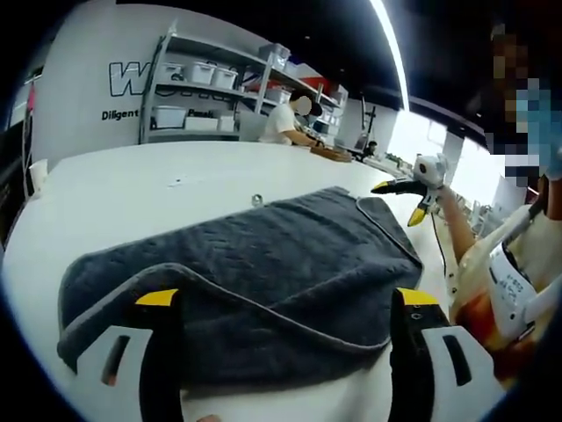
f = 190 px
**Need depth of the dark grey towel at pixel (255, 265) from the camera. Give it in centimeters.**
20.7 centimeters

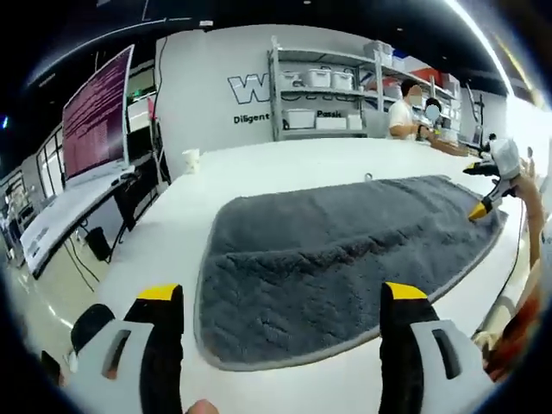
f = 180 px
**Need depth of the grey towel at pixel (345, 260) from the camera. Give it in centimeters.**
20.3 centimeters

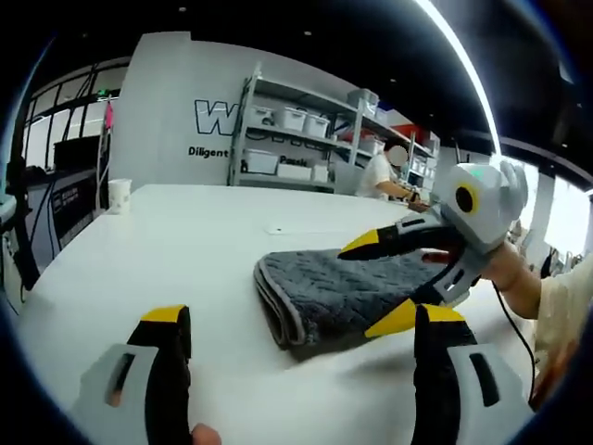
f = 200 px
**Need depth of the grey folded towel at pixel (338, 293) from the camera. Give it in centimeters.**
20.3 centimeters

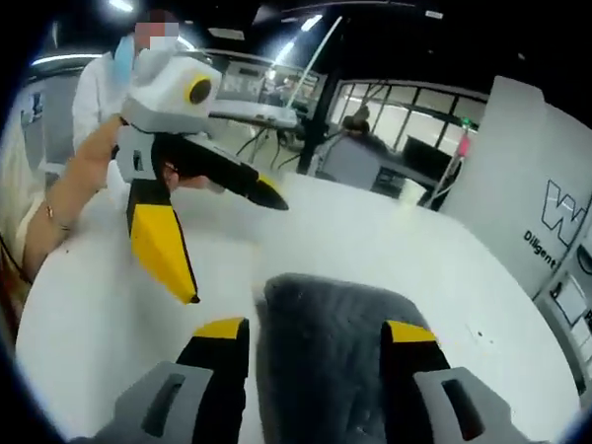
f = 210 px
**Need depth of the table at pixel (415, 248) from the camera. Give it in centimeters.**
37.6 centimeters

